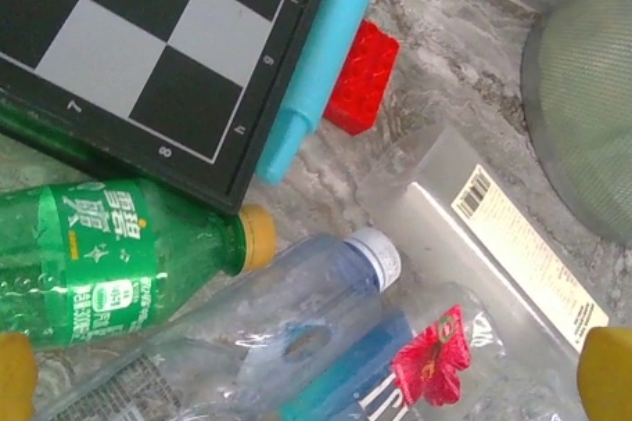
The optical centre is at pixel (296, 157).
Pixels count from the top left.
1. Quick one: the green bottle relative to the gripper fingertips, in mm, axes x right, y down, z forward?
(-78, 1, 88)
